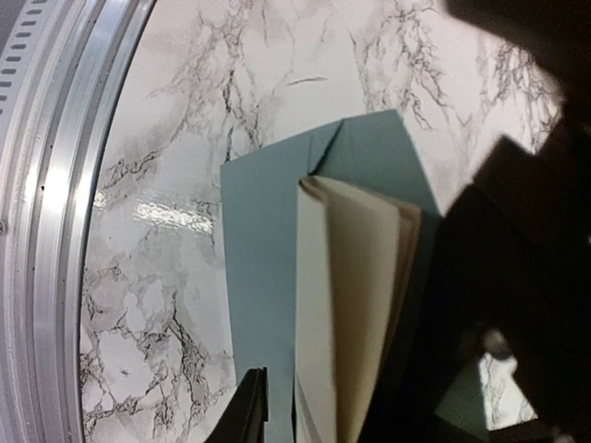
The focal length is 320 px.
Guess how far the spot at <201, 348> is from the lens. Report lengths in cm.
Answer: 19.7
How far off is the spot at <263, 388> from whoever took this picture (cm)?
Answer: 8.1
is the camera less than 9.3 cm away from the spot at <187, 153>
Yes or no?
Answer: No.
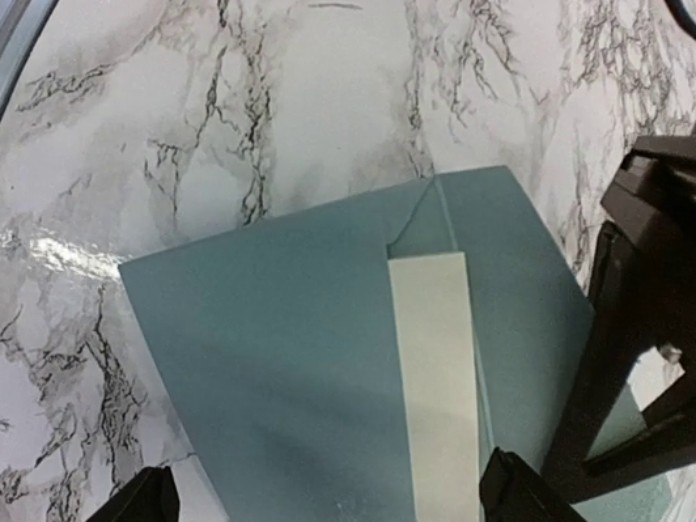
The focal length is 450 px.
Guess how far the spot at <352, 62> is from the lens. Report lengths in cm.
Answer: 19.9
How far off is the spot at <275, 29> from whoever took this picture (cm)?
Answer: 18.4
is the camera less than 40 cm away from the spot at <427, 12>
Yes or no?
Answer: Yes.
